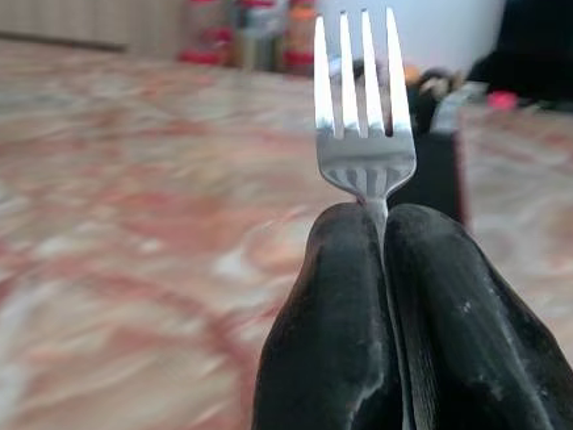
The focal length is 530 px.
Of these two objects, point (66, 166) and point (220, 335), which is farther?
point (66, 166)

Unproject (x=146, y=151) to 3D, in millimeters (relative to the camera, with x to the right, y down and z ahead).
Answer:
(-151, -69, 577)

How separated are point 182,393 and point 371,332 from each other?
0.745 feet

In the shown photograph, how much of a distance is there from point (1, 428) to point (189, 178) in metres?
0.300

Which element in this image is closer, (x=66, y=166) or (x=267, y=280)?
(x=267, y=280)

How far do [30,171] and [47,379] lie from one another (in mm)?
293

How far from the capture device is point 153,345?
299mm

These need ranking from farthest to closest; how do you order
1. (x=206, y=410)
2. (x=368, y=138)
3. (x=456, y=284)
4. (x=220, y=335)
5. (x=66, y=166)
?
(x=66, y=166)
(x=220, y=335)
(x=206, y=410)
(x=368, y=138)
(x=456, y=284)

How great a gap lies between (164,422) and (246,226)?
0.200m

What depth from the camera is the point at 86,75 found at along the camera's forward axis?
90.0cm

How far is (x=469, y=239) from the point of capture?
0.258 ft

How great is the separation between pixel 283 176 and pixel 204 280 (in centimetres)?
20.0

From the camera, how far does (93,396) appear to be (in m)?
0.265

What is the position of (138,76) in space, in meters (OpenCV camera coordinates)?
(-0.255, -0.239, 0.913)

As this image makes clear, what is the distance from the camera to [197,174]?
20.76 inches

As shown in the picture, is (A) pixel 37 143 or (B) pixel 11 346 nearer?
(B) pixel 11 346

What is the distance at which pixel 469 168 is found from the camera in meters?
0.593

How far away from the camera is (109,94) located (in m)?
0.813

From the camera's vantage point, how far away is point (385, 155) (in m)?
0.120

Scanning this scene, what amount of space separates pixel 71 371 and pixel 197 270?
110 millimetres

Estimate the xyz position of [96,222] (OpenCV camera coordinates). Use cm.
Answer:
(-14.8, 0.6, 42.3)

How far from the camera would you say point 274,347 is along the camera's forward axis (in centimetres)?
6.7

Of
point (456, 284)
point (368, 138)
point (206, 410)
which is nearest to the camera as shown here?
point (456, 284)
